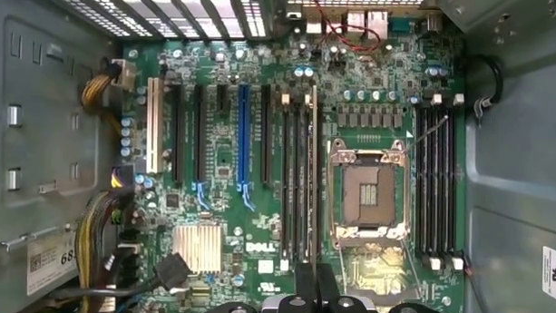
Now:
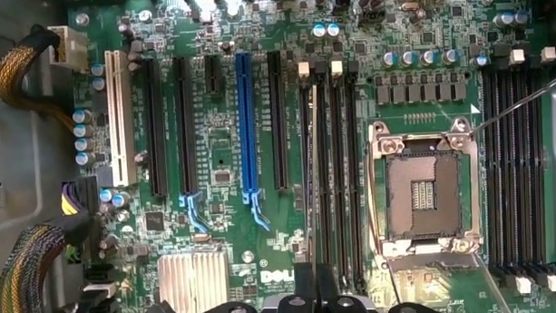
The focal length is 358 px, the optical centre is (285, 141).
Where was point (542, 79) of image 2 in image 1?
[459, 116]
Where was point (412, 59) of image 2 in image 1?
[364, 96]
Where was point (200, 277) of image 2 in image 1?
[202, 243]
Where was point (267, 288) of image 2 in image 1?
[250, 256]
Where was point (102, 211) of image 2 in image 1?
[136, 190]
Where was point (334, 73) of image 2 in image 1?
[306, 103]
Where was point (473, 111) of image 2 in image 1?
[407, 135]
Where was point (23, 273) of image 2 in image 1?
[93, 221]
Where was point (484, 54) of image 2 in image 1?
[418, 95]
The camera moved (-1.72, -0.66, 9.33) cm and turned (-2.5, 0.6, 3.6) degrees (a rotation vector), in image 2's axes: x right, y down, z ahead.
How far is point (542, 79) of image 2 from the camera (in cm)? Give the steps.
Same point in image 1: (459, 116)
Lens distortion: small
With the camera's turn undone = (459, 116) rotated by (2.5, -0.6, -3.6) degrees = (453, 90)
Disparity in x = 453 - 542 = -89 px
Pixels from centre = 453 - 285 = 168 px
Depth = (focal length × move right - pixels from centre × move ahead) / disparity = (358 × (-1.72) - 168 × 9.33) / (-89) = (-615.76 - 1567.44) / (-89) = -2183.2 / (-89) = 24.5 cm
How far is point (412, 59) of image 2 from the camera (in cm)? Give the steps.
Same point in image 1: (364, 96)
Lens distortion: small
With the camera's turn undone = (364, 96) rotated by (2.5, -0.6, -3.6) degrees = (357, 75)
Disparity in x = 357 - 412 = -55 px
Pixels from centre = 357 - 285 = 72 px
Depth = (focal length × move right - pixels from centre × move ahead) / disparity = (358 × (-1.72) - 72 × 9.33) / (-55) = (-615.76 - 671.76) / (-55) = -1287.52 / (-55) = 23.4 cm
